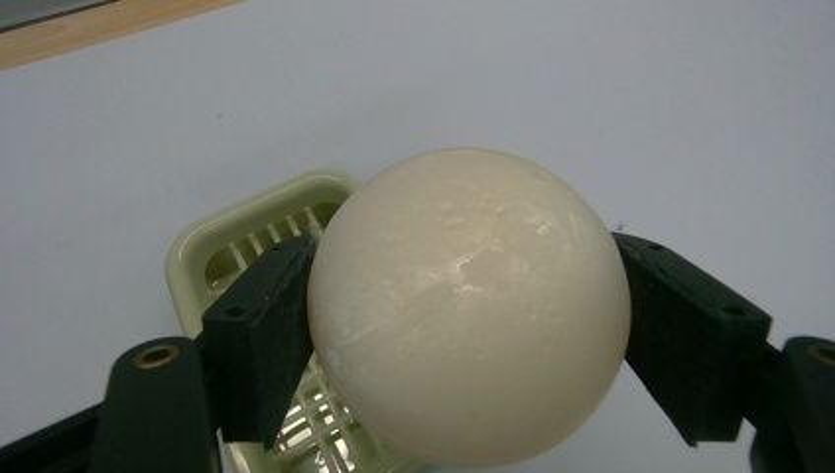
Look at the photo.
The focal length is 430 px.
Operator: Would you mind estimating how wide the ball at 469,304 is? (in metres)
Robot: around 0.061 m
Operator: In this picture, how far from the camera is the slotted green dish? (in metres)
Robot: around 0.181 m
